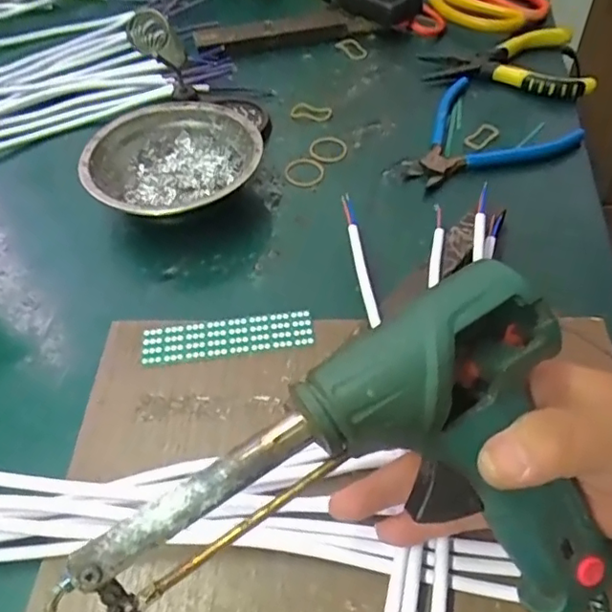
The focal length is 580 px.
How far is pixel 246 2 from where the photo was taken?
611 mm

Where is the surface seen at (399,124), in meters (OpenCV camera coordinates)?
(0.077, -0.150, 0.477)

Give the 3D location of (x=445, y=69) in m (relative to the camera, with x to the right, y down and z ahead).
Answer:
(0.122, -0.208, 0.508)

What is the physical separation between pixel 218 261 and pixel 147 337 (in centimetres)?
8.0

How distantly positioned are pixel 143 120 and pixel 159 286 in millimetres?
144

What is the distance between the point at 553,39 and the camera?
1.677 ft

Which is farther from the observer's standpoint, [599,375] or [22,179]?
[22,179]

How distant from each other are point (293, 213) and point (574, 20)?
0.515 metres

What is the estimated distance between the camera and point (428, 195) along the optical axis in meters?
0.427

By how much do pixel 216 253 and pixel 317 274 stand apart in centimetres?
7.3

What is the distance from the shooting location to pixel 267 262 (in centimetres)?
40.0

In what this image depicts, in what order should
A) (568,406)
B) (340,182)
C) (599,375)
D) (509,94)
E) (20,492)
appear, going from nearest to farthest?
(568,406) → (599,375) → (20,492) → (340,182) → (509,94)

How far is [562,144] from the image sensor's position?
0.442m

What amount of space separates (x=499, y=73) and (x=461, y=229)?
0.640ft

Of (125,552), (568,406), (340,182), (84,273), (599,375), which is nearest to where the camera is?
(125,552)

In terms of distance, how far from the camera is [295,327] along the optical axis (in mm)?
352

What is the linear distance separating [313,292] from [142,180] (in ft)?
0.547

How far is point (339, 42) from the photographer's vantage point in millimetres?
538

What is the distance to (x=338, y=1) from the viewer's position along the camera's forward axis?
55.1cm

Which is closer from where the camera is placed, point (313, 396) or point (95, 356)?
point (313, 396)

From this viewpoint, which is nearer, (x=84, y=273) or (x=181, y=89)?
(x=84, y=273)

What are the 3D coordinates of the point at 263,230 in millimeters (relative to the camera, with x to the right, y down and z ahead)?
(-31, -55, 419)

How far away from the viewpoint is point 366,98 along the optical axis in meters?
0.498
